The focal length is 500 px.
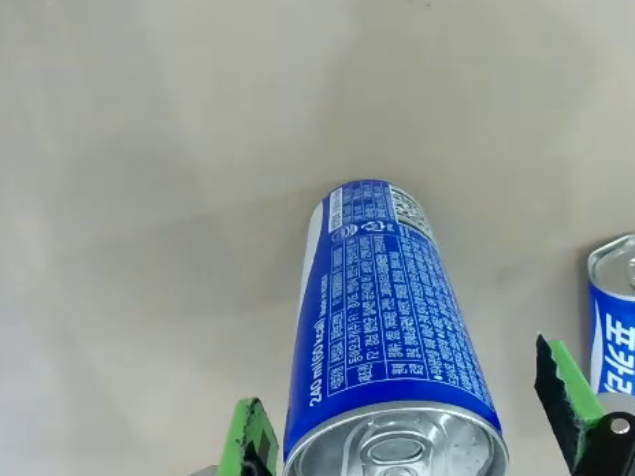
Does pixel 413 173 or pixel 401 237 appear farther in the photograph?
pixel 413 173

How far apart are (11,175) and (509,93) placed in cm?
23.1

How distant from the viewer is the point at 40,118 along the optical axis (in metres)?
0.20

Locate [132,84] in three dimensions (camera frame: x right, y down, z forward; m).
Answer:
(-0.078, -0.064, 0.190)

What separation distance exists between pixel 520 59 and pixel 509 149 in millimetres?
39

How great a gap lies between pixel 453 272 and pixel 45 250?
204mm

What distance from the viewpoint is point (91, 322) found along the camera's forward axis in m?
0.25

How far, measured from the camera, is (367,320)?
4.62 inches

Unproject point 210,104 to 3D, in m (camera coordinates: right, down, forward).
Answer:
(-0.044, -0.054, 0.193)

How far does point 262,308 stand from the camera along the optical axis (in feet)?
0.78

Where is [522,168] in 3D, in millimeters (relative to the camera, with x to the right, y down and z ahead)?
(87, -30, 199)

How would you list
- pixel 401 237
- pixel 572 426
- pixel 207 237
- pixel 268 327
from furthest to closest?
pixel 268 327
pixel 207 237
pixel 401 237
pixel 572 426

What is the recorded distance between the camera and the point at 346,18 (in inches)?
6.92

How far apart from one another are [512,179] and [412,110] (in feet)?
0.18

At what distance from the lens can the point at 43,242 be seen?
0.743 feet

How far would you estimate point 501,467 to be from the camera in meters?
0.10

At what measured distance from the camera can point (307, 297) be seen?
0.14m

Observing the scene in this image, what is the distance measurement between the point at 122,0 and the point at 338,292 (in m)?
0.14

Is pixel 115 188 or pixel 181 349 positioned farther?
pixel 181 349

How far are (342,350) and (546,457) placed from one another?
0.868 ft

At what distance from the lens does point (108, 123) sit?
0.20 m

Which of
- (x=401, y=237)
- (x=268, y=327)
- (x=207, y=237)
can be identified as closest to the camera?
(x=401, y=237)

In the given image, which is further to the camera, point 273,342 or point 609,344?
point 273,342
